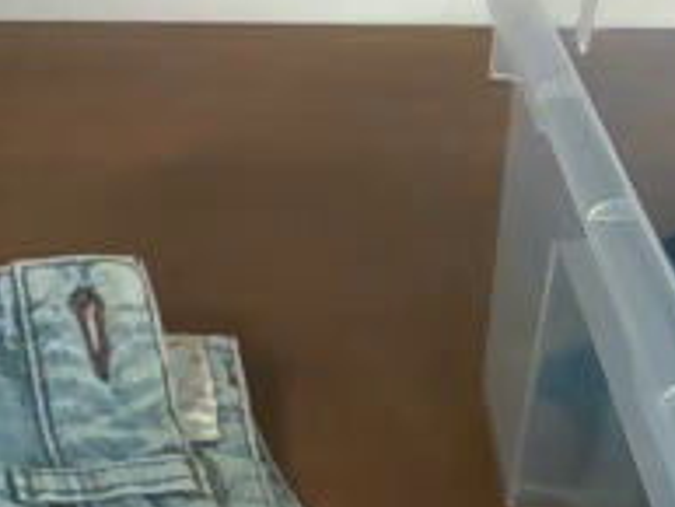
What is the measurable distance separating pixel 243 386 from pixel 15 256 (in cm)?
12.7

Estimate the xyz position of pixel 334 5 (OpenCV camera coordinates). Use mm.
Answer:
(-5, -135, 628)

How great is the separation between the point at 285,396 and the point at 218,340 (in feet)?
0.107

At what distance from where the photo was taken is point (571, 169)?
0.824ft

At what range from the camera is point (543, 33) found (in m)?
0.301

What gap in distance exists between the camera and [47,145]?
1.643 feet

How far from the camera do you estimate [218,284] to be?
42.4cm

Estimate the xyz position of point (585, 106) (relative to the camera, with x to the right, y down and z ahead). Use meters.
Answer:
(0.054, -0.033, 0.273)

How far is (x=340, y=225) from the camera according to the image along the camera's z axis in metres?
0.466

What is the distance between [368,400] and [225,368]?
0.174ft

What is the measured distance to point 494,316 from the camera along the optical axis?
0.380 m

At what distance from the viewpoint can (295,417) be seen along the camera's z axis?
36.8cm

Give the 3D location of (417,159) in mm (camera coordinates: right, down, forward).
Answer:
(32, -41, 515)

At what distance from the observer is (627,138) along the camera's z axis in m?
0.361

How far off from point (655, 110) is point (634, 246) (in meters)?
0.142

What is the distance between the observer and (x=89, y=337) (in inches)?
12.63
